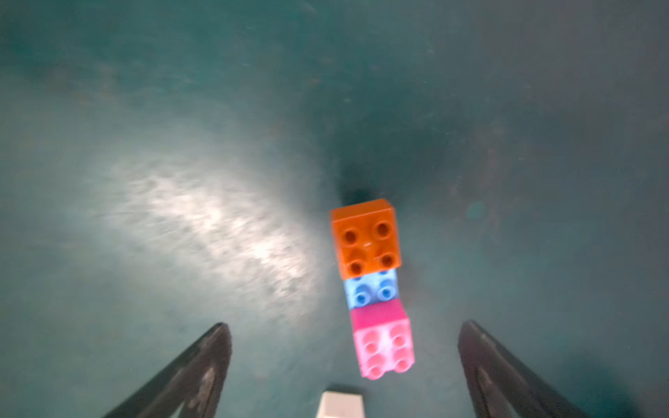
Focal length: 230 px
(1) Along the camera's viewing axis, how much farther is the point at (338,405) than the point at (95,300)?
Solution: By about 2.7 centimetres.
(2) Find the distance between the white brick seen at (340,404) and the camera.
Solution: Its depth is about 19.0 centimetres.
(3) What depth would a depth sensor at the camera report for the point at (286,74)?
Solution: Approximately 13.7 centimetres.
